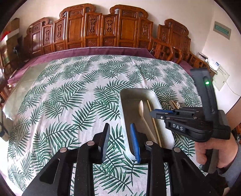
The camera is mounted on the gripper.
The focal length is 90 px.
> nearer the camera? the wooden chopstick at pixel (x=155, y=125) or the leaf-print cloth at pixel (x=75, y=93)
The wooden chopstick.
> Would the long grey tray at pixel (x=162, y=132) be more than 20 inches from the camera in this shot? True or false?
False.
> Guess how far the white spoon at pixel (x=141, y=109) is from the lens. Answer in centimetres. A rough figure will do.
Approximately 29 centimetres.
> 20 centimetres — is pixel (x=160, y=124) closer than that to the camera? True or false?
False.
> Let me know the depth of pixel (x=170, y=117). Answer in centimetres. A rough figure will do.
Approximately 15 centimetres.
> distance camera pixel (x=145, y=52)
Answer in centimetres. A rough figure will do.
Approximately 100 centimetres.
